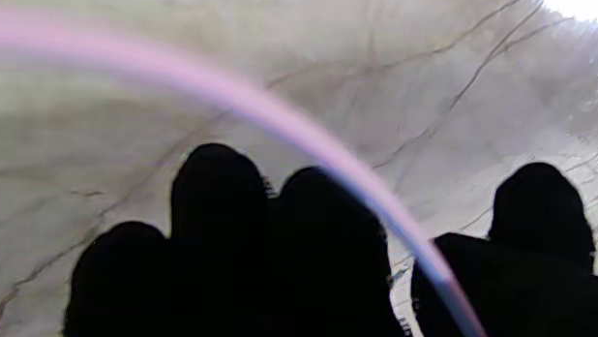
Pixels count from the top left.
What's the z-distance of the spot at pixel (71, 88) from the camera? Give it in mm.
About 109 millimetres
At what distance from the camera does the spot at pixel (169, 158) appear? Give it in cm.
About 13.1 centimetres
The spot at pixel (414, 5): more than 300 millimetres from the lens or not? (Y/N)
N
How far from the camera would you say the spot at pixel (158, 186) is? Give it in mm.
About 136 millimetres
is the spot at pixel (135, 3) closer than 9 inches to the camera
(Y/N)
Y
